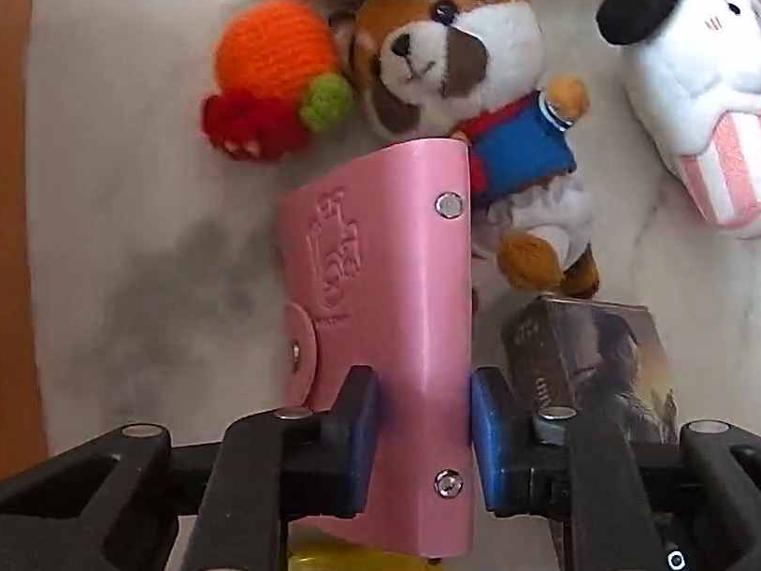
The span of the crocheted fruit at [284, 88] from edge to edge is 2 in.
In this image, the depth of the crocheted fruit at [284, 88] is roughly 8 in.
Looking through the camera, the dog plush at [435, 66] is about 8 in away.
The distance of the crocheted fruit at [284, 88] from the dog plush at [435, 66] is about 2 in.
